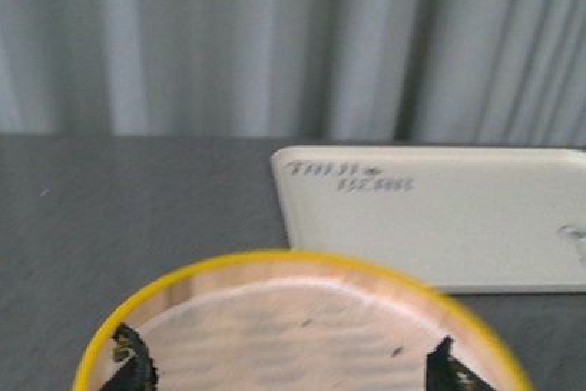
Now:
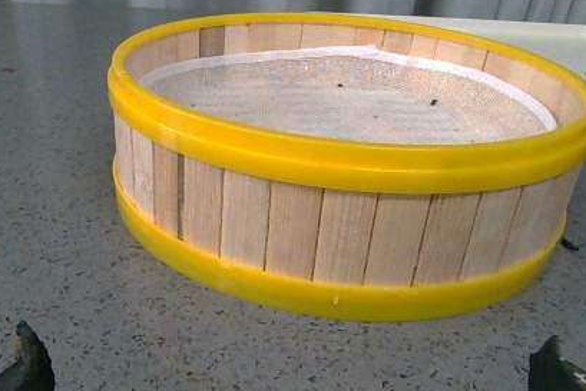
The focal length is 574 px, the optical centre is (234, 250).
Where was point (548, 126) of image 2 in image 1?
out of view
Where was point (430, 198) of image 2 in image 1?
out of view
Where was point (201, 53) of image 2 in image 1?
[169, 305]
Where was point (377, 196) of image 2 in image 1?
out of view
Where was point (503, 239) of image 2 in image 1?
out of view
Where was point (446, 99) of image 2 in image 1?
[409, 347]
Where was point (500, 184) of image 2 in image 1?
out of view
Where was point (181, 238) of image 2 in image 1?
out of view
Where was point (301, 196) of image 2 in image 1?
out of view
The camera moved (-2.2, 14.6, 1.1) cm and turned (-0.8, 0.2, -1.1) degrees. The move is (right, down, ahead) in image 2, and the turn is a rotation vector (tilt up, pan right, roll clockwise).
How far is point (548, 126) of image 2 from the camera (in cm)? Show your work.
In image 1: out of view, so can't triangulate
Estimated depth ~ 27.1 cm
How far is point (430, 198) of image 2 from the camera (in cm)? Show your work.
In image 1: out of view, so can't triangulate
Estimated depth ~ 18.5 cm
